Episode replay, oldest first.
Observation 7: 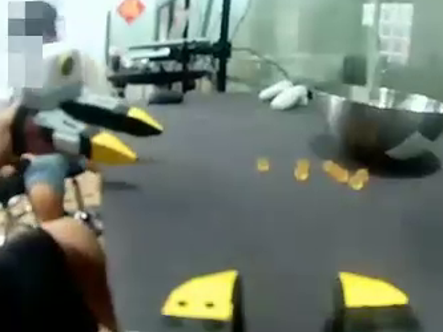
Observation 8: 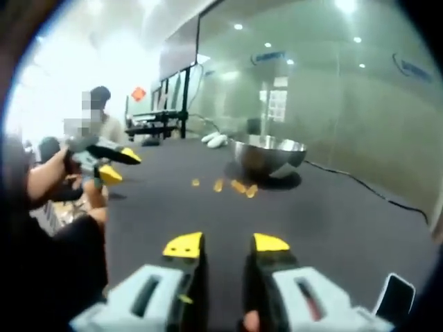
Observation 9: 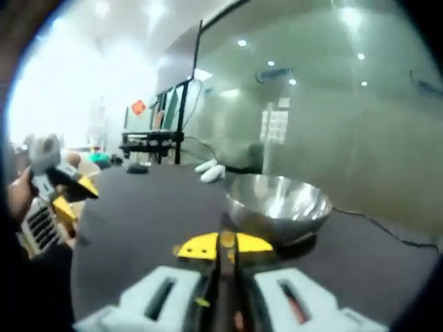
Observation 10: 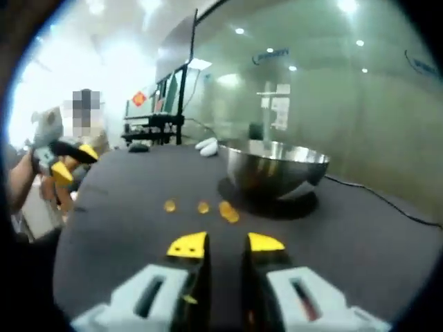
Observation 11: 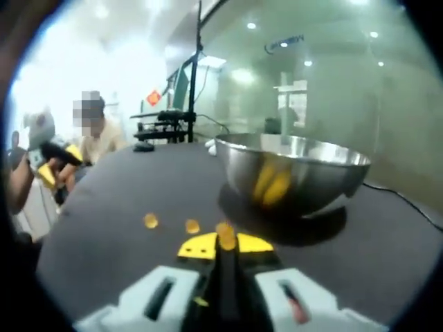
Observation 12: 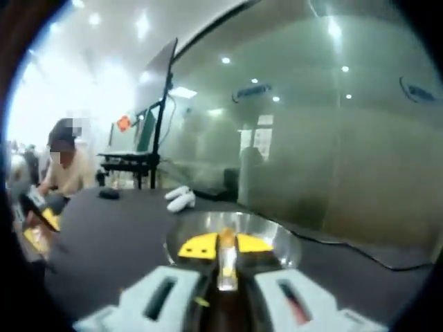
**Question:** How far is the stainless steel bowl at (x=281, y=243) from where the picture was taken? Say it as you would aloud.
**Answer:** twenty-one centimetres

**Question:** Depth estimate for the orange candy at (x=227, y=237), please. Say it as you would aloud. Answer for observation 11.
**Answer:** thirteen centimetres

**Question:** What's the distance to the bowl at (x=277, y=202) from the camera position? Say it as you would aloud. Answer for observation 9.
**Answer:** thirty centimetres

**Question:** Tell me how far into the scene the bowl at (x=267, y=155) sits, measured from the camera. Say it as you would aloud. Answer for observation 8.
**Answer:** twenty-six centimetres

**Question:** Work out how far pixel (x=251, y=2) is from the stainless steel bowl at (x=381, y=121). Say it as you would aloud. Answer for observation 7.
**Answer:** one hundred twenty-three centimetres

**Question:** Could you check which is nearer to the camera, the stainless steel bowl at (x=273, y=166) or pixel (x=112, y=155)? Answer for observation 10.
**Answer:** the stainless steel bowl at (x=273, y=166)

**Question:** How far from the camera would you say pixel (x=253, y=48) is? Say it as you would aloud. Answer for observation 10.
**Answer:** sixty-two centimetres

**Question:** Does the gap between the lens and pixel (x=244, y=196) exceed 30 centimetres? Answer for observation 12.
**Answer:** yep

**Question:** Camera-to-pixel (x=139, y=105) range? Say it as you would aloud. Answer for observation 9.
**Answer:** three hundred one centimetres

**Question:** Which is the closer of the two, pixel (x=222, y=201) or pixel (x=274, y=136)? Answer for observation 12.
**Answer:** pixel (x=274, y=136)

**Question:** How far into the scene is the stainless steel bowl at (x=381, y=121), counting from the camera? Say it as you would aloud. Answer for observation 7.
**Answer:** twenty-six centimetres

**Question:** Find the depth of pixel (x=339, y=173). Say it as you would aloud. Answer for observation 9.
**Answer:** forty-two centimetres

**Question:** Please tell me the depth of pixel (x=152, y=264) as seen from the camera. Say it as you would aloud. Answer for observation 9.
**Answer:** fifteen centimetres

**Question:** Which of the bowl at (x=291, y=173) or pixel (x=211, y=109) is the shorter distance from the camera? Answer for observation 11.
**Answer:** the bowl at (x=291, y=173)

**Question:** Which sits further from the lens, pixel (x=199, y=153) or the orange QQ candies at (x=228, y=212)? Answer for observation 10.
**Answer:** pixel (x=199, y=153)

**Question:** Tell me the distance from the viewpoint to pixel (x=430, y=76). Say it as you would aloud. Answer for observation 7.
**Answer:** fifty-three centimetres

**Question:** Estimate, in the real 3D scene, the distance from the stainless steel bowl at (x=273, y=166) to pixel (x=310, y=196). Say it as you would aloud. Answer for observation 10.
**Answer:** seventeen centimetres

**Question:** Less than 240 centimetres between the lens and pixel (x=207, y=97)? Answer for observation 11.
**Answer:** yep

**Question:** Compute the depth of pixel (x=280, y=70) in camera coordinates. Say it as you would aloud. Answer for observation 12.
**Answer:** fifty centimetres

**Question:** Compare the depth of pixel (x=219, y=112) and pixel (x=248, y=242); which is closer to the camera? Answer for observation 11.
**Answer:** pixel (x=248, y=242)

